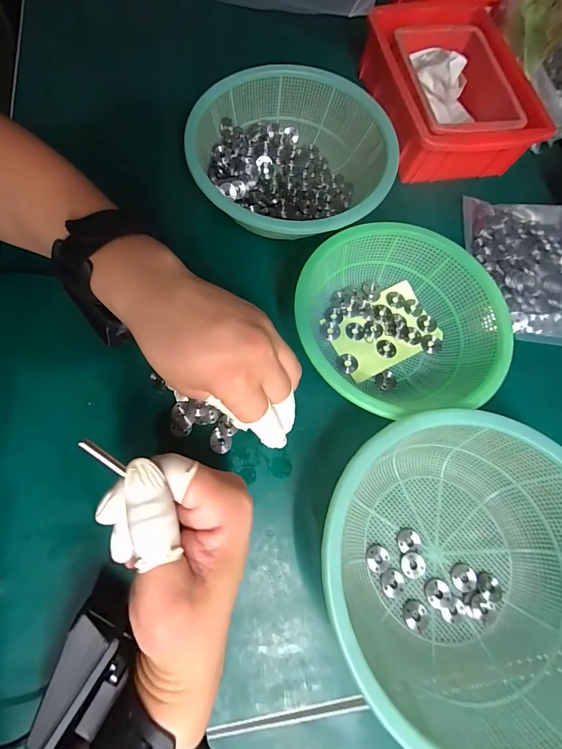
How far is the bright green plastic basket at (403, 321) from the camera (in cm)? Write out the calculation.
Endpoints: (295, 321), (511, 321)
Real span ≈ 17.9 cm
Span in the image = 511 − 295 = 216 px
Focal length ≈ 360 px
Depth = focal length × real span / span in the image = 360 × 17.9 / 216 = 29.8 cm
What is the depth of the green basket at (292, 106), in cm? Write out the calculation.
Endpoints: (184, 152), (399, 152)
Real span ≈ 20.8 cm
Span in the image = 399 − 184 = 215 px
Depth = focal length × real span / span in the image = 360 × 20.8 / 215 = 34.8 cm
